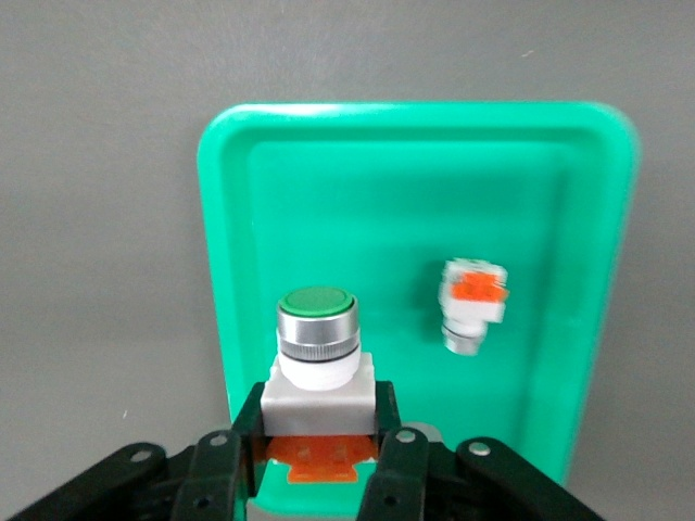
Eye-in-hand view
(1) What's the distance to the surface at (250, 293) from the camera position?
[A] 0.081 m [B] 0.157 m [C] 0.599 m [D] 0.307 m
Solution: [D] 0.307 m
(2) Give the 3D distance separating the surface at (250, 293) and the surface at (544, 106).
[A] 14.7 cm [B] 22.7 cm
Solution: [B] 22.7 cm
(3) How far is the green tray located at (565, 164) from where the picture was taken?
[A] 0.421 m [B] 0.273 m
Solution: [B] 0.273 m
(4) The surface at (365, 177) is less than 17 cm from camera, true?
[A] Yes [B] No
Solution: [B] No
